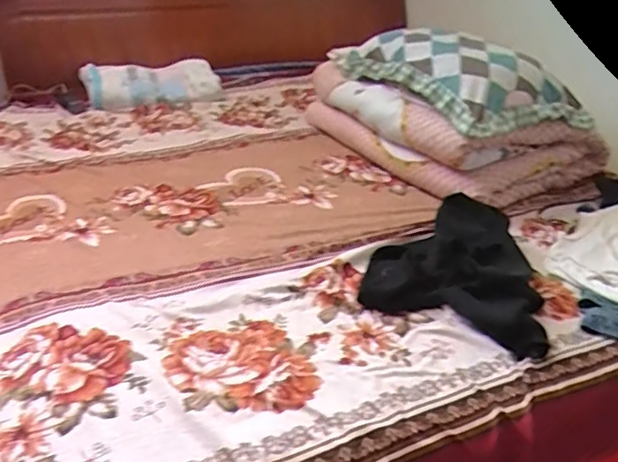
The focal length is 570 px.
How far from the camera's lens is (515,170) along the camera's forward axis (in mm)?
1532

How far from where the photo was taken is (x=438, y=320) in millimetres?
1090

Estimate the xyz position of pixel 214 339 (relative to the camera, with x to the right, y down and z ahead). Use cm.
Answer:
(-17.5, 20.1, 104.6)

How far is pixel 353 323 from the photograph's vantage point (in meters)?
1.09

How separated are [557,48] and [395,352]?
4.023 feet

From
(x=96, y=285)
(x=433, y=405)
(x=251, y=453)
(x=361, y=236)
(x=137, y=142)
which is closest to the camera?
(x=251, y=453)

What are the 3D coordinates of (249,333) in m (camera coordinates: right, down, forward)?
(-0.112, 0.194, 1.072)

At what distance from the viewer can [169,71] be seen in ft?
8.05

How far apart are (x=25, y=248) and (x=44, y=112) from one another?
1106mm

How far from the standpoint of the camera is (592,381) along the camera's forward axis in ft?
3.16

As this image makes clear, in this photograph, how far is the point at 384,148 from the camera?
5.674 feet

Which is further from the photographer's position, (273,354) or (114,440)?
(273,354)

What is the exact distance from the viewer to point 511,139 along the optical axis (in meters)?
1.49

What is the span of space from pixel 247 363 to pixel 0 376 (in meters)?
0.41

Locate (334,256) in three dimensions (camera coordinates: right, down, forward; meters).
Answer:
(0.057, 0.057, 1.293)

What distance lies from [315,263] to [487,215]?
399 mm

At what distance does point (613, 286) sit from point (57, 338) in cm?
107.5

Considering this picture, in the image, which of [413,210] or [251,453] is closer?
[251,453]

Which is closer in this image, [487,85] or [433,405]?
[433,405]

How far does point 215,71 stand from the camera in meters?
2.52

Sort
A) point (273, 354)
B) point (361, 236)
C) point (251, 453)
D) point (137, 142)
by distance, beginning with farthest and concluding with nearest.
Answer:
point (137, 142)
point (361, 236)
point (273, 354)
point (251, 453)

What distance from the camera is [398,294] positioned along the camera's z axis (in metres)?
1.14

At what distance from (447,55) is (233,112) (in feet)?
3.20
